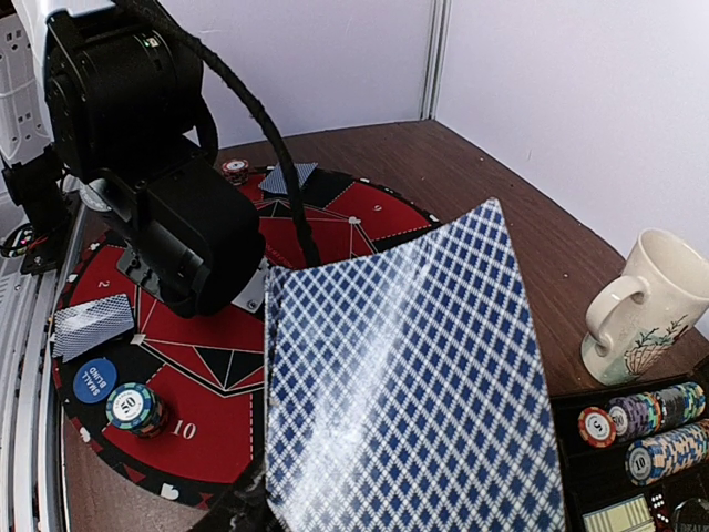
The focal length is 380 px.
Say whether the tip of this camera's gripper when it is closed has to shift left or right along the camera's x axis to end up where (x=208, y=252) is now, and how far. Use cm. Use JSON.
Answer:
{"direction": "left", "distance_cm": 7.1}

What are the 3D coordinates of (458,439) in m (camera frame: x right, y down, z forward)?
(0.018, 0.032, 0.061)

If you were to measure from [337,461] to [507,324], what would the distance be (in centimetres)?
4.3

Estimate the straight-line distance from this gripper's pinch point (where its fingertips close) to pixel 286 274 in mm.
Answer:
57

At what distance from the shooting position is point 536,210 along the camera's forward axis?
53.5 cm

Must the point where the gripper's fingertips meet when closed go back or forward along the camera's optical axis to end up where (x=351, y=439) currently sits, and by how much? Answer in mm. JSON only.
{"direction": "back", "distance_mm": 22}

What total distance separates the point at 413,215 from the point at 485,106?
34.3cm

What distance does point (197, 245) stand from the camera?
16.7 cm

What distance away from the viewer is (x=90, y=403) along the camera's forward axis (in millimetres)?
254

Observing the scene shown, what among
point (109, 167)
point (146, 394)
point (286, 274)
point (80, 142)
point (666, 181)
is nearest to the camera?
point (286, 274)

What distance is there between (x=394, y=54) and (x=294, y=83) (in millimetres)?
229

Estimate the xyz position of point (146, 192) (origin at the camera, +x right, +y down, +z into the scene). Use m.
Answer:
(-0.106, -0.035, 0.166)

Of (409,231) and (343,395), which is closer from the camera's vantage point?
(343,395)

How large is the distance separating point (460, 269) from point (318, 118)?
729mm

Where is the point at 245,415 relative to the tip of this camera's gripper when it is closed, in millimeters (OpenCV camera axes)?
(-92, 66, 181)

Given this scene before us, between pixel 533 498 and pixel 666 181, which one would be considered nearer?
pixel 533 498

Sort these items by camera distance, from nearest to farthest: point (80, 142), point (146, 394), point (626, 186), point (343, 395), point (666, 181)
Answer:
point (343, 395)
point (80, 142)
point (146, 394)
point (666, 181)
point (626, 186)

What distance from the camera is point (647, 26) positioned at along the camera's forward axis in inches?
12.75

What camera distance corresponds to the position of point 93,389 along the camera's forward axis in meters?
0.263

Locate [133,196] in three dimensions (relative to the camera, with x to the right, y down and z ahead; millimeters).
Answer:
(-113, -33, 164)

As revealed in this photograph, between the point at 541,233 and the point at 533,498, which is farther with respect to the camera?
the point at 541,233

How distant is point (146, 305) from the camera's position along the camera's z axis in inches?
13.68

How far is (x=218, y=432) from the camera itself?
0.258 metres

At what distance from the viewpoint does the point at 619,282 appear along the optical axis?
0.237m

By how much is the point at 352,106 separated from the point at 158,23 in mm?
644

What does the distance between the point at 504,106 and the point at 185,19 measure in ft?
1.937

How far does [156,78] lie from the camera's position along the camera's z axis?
14.9 centimetres
